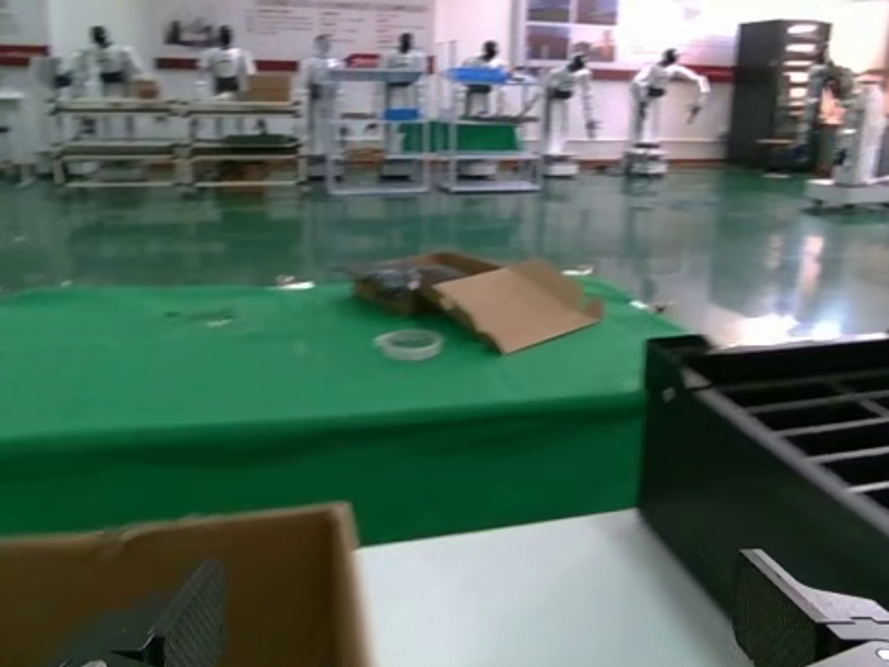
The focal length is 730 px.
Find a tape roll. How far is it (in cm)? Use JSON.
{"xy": [407, 344], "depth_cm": 106.8}
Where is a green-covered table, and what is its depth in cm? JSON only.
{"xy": [239, 388], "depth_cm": 91.0}
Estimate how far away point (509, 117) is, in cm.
678.3
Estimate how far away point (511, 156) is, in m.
6.83
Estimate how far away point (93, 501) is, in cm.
78.7
